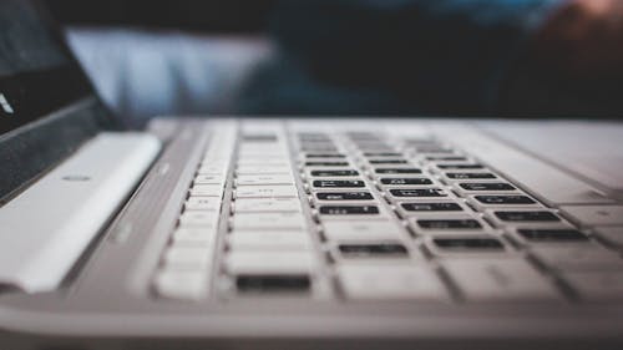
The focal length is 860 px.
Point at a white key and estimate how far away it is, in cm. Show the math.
Pixel: (499, 279)
Endpoints: (445, 269), (553, 288)
Size in the image = sqrt((553 - 445)^2 + (288 - 269)^2) = 110 px
Real size ≈ 1.7 cm
Distance = focal length * real size / size in the image = 860 * 1.7 / 110 = 13.3 cm
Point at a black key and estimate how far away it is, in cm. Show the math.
Pixel: (273, 283)
Endpoints: (236, 283), (310, 283)
Size in the image = 310 - 236 = 74 px
Real size ≈ 1.1 cm
Distance = focal length * real size / size in the image = 860 * 1.1 / 74 = 12.8 cm
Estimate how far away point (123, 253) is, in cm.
14.0
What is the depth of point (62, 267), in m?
0.136
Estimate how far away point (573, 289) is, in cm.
13.0
